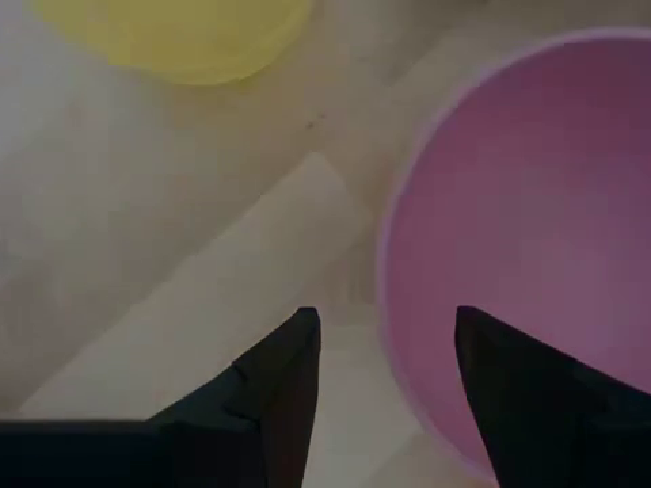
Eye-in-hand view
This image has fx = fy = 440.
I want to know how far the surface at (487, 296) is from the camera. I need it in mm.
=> About 199 mm from the camera.
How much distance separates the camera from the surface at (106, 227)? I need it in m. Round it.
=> 0.20 m from the camera.
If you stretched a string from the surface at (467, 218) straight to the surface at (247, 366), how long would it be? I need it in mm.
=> Somewhere around 145 mm.
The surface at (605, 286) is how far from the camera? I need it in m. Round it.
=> Its depth is about 0.19 m.
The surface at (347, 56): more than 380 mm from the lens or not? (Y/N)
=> N
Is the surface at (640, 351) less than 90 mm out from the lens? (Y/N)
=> N
